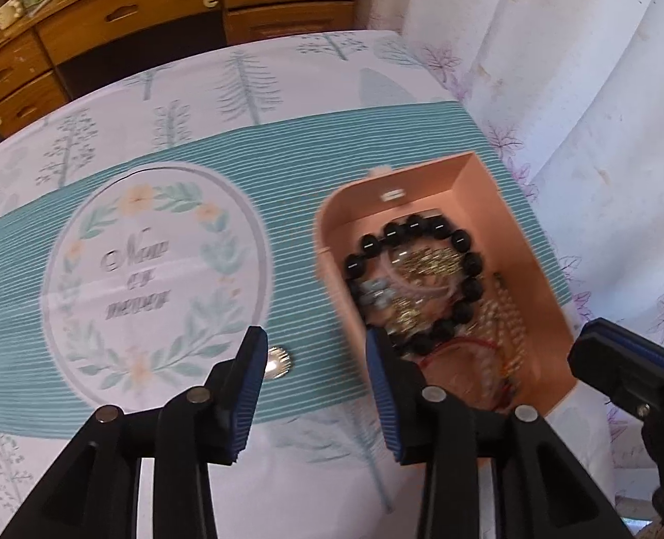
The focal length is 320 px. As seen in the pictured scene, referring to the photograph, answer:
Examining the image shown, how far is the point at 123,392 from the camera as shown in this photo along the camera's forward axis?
170mm

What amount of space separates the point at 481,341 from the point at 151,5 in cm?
87.8

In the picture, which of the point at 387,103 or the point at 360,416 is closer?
the point at 360,416

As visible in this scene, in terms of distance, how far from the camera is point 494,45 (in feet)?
1.03

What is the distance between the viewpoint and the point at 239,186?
9.12 inches

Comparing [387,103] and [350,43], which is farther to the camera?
[350,43]

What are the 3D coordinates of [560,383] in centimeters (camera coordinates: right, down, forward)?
(15.5, 7.9, 16.3)

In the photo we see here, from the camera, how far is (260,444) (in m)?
0.17

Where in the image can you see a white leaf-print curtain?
(584, 79)

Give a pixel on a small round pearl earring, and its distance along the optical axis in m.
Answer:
(277, 363), 0.185 m

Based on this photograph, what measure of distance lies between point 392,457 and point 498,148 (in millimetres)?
508

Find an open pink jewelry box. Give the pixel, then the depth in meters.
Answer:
[484,192], 0.205 meters

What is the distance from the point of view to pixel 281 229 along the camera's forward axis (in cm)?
22.1

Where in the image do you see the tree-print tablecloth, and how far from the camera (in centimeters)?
[203,120], 25.5 centimeters

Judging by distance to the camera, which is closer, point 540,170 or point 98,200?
point 98,200

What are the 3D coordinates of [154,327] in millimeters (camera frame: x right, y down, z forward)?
(-120, 42, 188)

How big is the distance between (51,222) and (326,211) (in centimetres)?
26.0

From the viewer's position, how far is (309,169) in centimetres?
24.1

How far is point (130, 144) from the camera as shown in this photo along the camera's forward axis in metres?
0.24

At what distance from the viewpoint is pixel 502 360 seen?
173mm

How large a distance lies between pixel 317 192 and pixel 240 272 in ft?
0.27

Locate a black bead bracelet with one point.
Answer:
(473,265)
